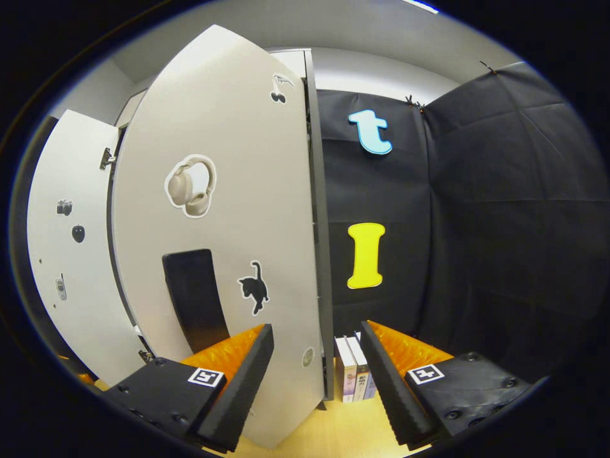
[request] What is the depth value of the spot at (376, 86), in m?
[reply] 0.784 m
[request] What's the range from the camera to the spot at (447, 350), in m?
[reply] 0.595 m
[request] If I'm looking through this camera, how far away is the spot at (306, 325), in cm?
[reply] 26.4 cm
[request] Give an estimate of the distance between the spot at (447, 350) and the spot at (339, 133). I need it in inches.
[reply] 47.5 in
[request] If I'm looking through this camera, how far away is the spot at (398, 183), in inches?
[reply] 31.0 in
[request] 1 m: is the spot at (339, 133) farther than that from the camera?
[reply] nope
